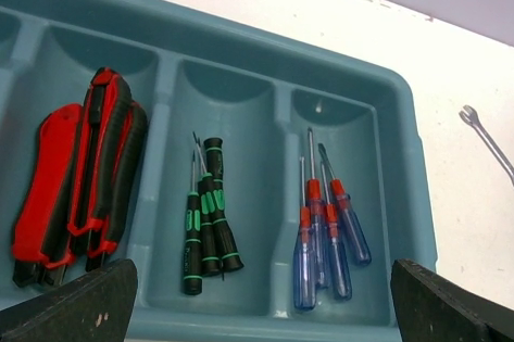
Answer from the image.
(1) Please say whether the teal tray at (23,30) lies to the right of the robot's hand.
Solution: no
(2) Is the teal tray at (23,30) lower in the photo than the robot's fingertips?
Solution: no
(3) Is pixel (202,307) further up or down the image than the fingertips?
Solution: down
